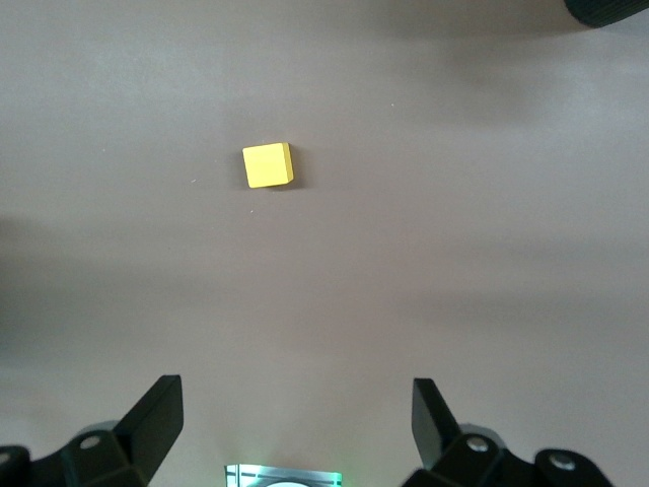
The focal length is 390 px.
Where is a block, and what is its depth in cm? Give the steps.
Location: (267, 164)
Edge pixels: (245, 169), (291, 162)
Size in pixels = sqrt((291 - 245)^2 + (169 - 162)^2) = 47 px
Physical size ≈ 5.8 cm
Distance = focal length * physical size / size in pixels = 390 * 5.8 / 47 = 48.1 cm
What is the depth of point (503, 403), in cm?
59.2
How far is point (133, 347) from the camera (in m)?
0.62
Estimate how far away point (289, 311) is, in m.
0.58
